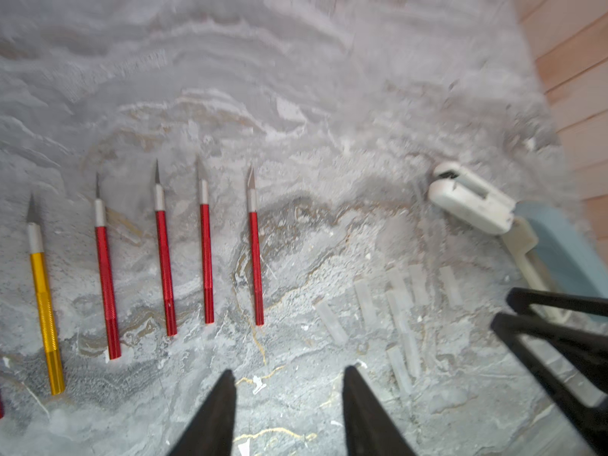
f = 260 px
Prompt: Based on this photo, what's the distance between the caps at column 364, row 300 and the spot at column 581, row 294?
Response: 25.2 cm

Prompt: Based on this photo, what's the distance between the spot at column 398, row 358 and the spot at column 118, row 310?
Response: 25.5 cm

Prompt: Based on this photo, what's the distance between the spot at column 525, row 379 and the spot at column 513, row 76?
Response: 38.0 cm

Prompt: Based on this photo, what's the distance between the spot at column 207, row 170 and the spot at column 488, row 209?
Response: 29.7 cm

